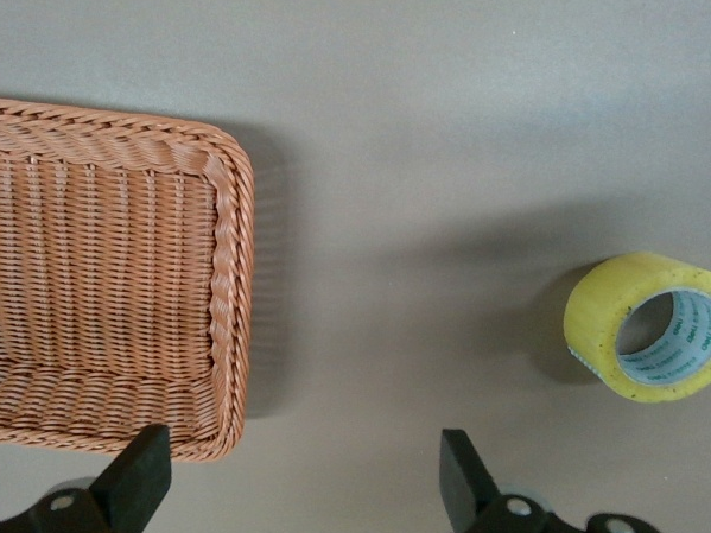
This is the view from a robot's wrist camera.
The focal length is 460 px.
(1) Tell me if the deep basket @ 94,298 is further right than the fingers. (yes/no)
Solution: No
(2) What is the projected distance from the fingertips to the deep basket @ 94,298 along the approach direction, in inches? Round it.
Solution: 8 in
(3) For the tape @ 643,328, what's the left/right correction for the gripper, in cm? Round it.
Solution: Right 28 cm
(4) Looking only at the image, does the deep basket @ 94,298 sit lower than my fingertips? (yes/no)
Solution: No
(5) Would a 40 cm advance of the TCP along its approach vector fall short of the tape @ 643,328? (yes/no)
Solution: No
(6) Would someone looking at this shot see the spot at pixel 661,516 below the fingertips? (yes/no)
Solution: Yes
